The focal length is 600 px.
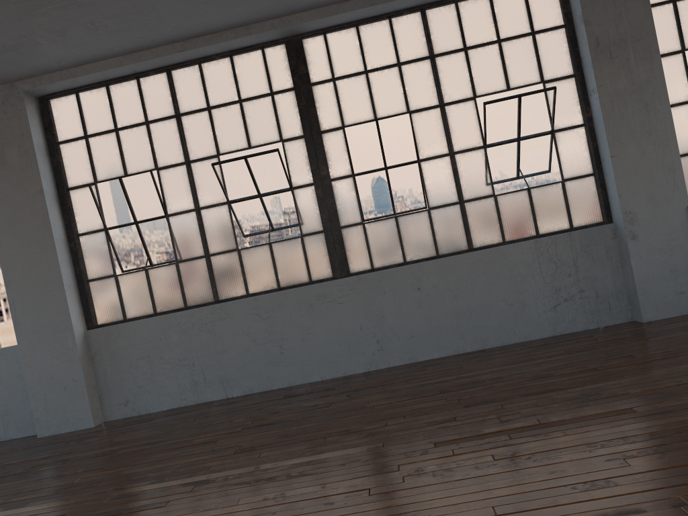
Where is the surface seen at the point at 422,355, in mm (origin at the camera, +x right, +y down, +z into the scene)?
(716, 743, 5450)

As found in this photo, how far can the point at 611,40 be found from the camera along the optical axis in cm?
506

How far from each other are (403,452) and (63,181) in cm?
437

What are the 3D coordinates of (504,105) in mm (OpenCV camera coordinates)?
(1379, -1458, 5125)

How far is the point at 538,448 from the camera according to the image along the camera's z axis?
2.75 metres

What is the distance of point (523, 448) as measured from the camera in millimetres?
2789

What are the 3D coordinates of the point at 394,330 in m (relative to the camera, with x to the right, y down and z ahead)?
(0.46, 0.51, 5.46)

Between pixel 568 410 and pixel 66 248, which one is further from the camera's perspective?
pixel 66 248

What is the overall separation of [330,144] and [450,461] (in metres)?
3.48

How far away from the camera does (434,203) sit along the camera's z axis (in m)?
5.47

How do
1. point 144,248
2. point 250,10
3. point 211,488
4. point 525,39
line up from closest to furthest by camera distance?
point 211,488
point 250,10
point 525,39
point 144,248

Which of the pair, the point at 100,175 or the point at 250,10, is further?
the point at 100,175

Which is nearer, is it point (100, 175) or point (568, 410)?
point (568, 410)

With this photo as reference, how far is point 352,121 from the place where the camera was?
18.1 feet

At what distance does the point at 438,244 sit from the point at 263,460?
110 inches

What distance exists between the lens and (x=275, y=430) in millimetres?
4049

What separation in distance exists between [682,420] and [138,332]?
4.56 metres

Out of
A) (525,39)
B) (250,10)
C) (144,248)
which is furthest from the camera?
(144,248)

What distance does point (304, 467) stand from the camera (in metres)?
3.17

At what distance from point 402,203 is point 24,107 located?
11.8 feet

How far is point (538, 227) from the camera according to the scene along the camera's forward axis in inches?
213

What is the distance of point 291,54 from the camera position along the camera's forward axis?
5.49m

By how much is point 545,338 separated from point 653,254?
1.15m
